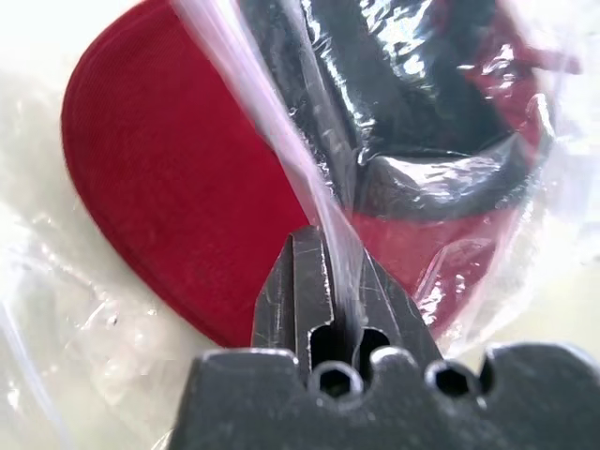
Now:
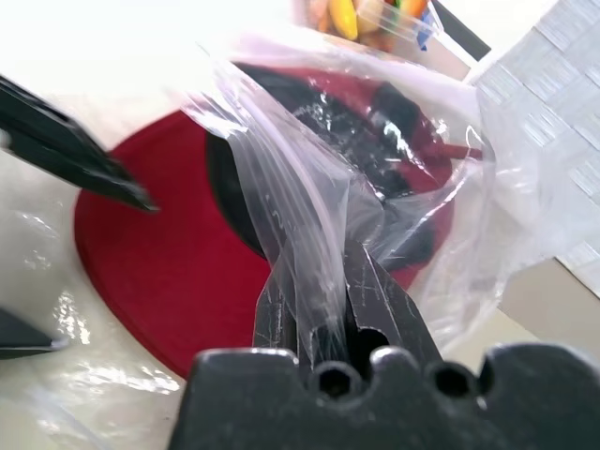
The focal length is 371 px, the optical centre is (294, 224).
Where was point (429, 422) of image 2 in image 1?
on the gripper
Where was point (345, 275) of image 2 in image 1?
moved
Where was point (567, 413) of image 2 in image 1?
on the gripper
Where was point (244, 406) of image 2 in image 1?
on the gripper
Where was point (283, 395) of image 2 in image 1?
on the gripper
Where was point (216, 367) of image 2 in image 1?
on the gripper
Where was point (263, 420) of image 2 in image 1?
on the gripper
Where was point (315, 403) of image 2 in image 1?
on the gripper
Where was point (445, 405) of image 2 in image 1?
on the gripper
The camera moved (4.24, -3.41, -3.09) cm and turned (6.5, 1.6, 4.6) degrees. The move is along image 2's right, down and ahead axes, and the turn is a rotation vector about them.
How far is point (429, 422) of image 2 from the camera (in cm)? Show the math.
Same point in image 1: it moves with the camera, so can't triangulate
Depth: about 4.2 cm
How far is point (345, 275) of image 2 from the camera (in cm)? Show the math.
Same point in image 1: it moved, so can't triangulate
Depth: about 7.3 cm
